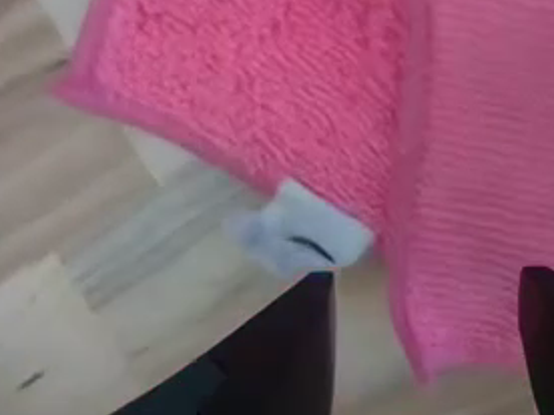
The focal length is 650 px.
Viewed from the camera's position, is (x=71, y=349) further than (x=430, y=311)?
Yes

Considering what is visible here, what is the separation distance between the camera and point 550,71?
0.339 ft

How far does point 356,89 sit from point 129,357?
7.7cm

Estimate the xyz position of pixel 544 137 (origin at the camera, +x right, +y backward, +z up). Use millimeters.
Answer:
(46, -107, 12)

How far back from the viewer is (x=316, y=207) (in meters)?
0.13

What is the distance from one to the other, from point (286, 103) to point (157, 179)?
0.103 ft

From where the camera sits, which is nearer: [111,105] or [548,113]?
[548,113]

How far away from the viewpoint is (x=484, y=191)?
0.11m

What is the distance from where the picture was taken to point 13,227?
14.8cm

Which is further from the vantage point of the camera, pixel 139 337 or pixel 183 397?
pixel 139 337

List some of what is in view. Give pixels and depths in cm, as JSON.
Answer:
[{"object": "white tag", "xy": [304, 227], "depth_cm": 12.8}]

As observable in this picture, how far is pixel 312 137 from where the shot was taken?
0.12m

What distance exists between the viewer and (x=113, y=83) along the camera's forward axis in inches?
5.19

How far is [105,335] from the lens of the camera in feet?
0.49

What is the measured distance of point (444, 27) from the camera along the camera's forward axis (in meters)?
0.11

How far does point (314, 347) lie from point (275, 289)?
0.166ft

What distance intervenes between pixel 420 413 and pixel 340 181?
5.1cm

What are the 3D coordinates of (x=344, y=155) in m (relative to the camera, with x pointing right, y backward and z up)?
(0.013, -0.123, 0.010)
